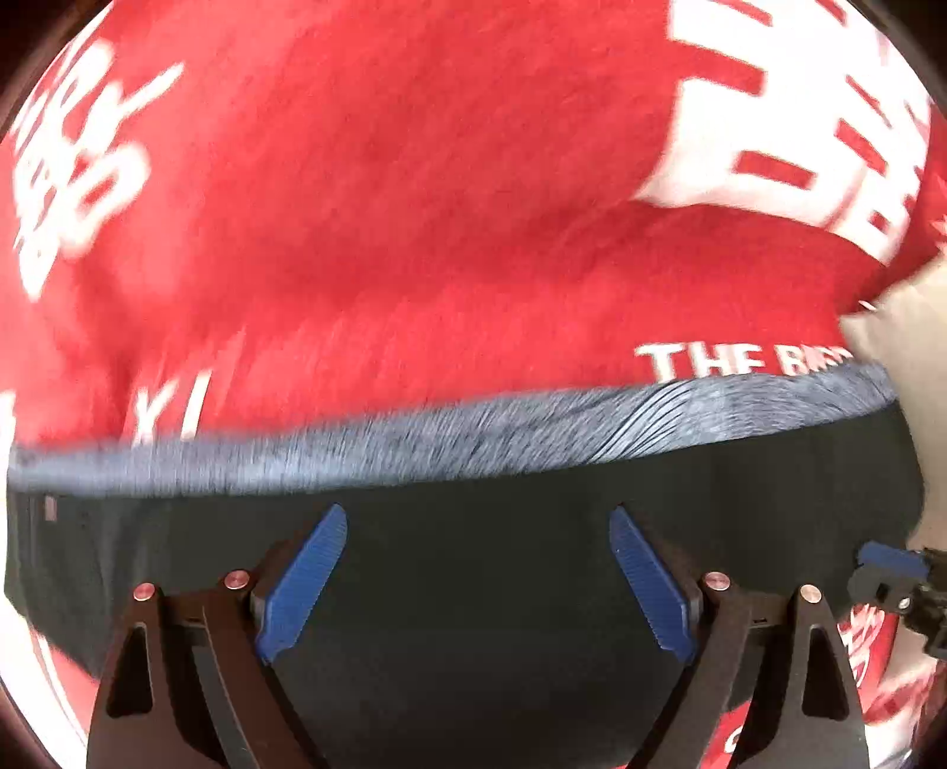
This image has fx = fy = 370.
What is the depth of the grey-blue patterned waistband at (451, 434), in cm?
14.9
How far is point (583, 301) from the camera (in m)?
0.19
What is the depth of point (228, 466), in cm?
14.8
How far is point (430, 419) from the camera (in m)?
0.15
